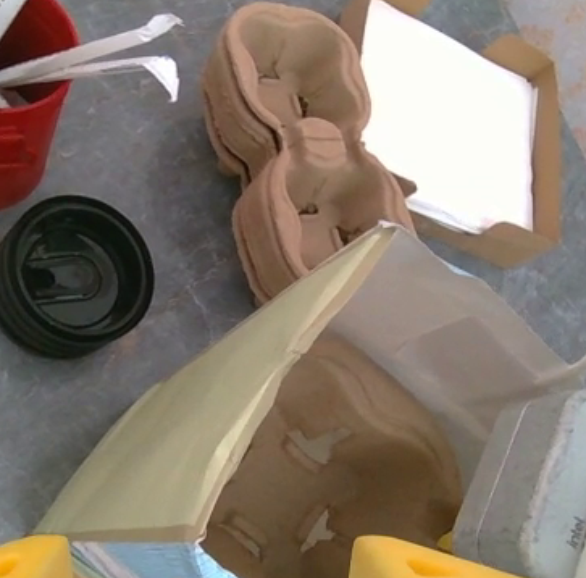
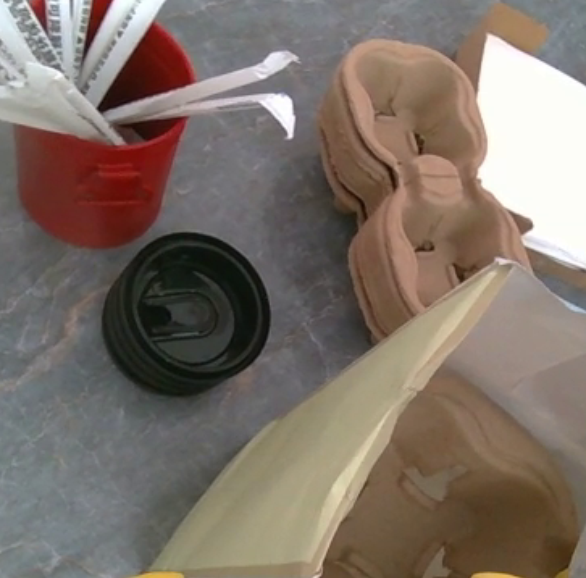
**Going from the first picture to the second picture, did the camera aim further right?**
No

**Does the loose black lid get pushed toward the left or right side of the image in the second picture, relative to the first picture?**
Right

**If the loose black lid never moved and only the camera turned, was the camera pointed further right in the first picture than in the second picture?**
Yes

